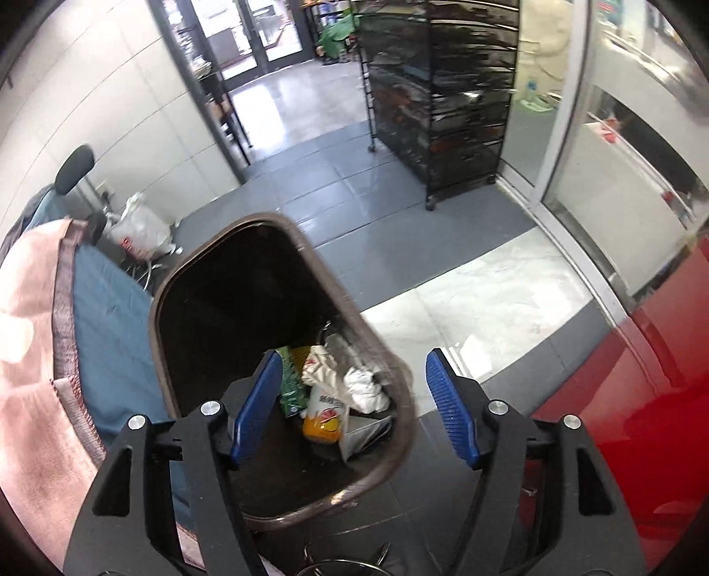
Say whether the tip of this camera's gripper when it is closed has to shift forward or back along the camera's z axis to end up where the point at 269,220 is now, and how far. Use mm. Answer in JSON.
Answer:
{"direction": "forward", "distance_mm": 158}

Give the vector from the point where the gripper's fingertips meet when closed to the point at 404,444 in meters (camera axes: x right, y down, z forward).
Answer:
(0.033, 0.073, 0.036)

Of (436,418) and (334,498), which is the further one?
(436,418)

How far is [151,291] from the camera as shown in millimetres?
995

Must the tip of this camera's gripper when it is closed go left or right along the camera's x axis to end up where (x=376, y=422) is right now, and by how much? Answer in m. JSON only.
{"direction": "right", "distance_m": 0.030}

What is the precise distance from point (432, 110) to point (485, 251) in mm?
480

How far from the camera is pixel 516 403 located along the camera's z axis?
0.599 metres

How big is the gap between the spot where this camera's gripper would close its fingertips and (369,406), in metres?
0.317

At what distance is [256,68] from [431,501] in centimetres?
468.0

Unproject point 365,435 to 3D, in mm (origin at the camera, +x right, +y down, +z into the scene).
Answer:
(15, 224, 368)

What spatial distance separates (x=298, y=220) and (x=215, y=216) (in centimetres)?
47.8

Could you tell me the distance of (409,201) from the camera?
98.2 centimetres

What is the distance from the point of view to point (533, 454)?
0.059 meters

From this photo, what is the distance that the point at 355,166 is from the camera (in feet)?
3.748

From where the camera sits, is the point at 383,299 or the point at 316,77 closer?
the point at 383,299

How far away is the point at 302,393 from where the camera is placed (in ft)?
1.467

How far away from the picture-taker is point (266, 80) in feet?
9.019

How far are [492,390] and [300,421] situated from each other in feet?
1.655

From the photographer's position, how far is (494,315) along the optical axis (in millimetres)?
729

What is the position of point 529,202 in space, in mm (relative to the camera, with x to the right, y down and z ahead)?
(661, -325, 852)

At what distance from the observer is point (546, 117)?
3.884 feet

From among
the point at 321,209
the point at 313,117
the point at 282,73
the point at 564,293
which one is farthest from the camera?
the point at 282,73

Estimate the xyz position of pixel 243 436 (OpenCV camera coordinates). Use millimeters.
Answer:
(-34, 44, 67)

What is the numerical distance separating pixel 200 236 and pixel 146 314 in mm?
771

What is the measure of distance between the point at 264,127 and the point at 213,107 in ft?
2.400

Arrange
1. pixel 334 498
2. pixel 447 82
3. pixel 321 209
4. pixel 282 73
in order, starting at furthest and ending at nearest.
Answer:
pixel 282 73, pixel 321 209, pixel 447 82, pixel 334 498
